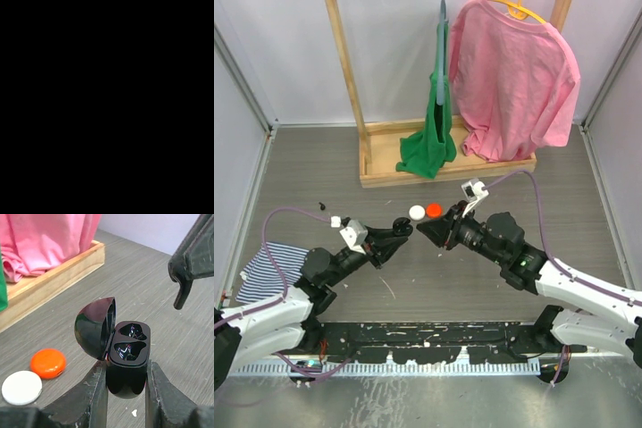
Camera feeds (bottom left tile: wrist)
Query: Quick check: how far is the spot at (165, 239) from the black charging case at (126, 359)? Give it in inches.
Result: 28.9in
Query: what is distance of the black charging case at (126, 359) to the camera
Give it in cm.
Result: 12.0cm
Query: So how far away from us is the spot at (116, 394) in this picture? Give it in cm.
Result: 12.6cm
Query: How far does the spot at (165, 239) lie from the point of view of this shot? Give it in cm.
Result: 78.2cm
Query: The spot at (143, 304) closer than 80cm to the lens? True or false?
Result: true
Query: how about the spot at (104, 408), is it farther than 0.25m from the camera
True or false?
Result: false
